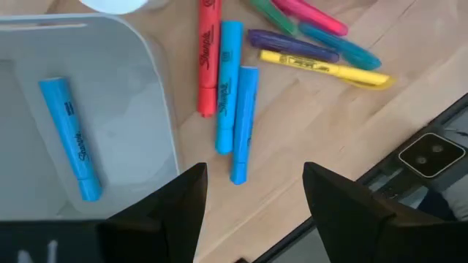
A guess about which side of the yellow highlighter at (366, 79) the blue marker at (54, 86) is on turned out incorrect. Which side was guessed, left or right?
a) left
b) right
b
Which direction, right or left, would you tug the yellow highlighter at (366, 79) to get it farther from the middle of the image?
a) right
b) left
a
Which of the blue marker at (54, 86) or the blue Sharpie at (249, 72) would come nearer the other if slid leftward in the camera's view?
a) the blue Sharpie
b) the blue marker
a
